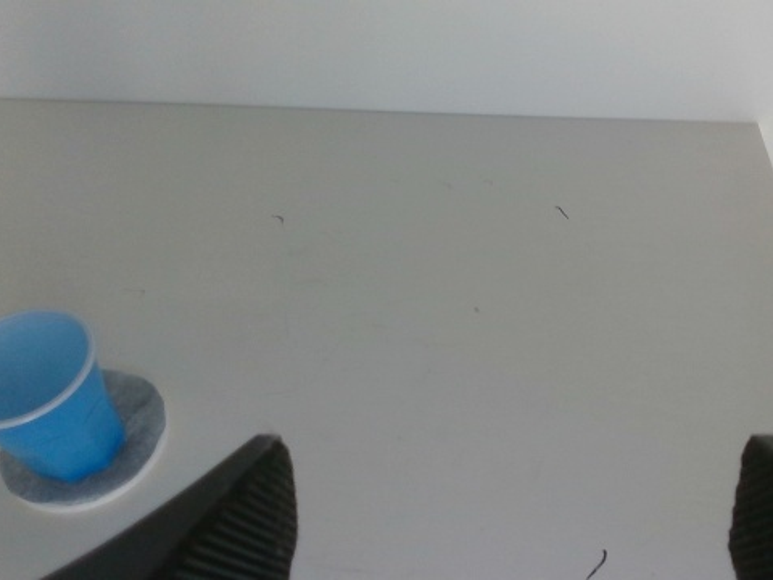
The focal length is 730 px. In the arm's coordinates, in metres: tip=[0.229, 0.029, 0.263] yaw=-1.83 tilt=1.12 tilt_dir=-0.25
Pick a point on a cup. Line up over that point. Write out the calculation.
Cup: at (37, 392)
Where the gripper would land: below the picture
Error right in the picture ≈ -0.235 m
Error up in the picture ≈ 0.159 m
Picture right, in the arm's axes = (cos(yaw), sin(yaw)) = (cos(-1.83), sin(-1.83)) = (-0.256, -0.967)
Picture up, in the arm's axes = (-sin(yaw), cos(yaw)) = (0.967, -0.256)
Move = error right · picture right + error up · picture up = -0.235 · (-0.256, -0.967) + 0.159 · (0.967, -0.256) = (0.214, 0.187) m
Goal = tip + move = (0.229, 0.029) + (0.214, 0.187) = (0.443, 0.216) m
Distance to move = √(0.214² + 0.187²) = 0.284 m
Already lined up (within 0.02 m)? 0.284 ≥ 0.02, so no
